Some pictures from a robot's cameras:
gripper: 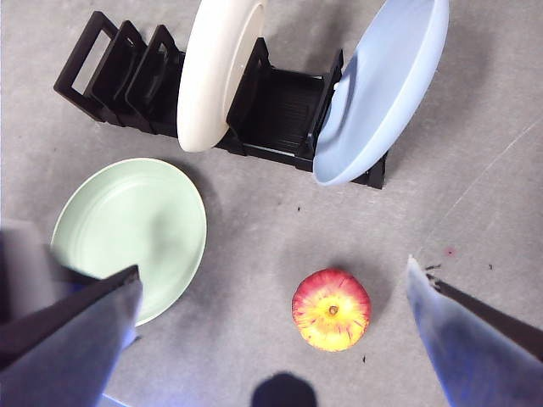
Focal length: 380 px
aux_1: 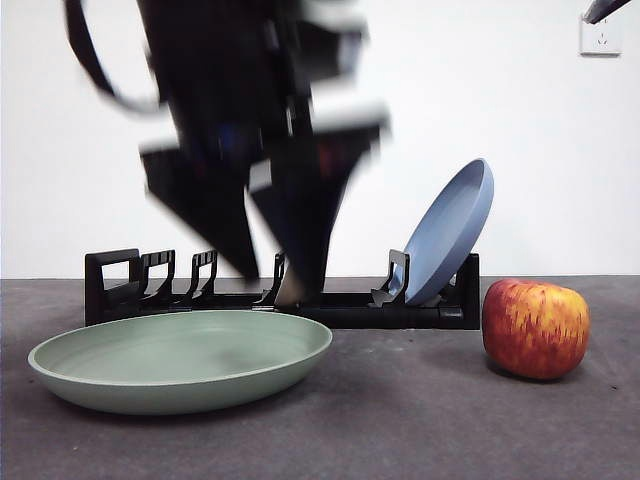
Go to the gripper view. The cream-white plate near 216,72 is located 219 mm from the end effector's fingertips.
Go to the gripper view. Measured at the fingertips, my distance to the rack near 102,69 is 438 mm.
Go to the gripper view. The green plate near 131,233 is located 376 mm from the end effector's fingertips.
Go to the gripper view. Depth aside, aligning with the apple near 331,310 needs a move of 46 mm to the right and 132 mm down.
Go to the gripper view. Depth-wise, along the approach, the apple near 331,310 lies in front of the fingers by 156 mm.
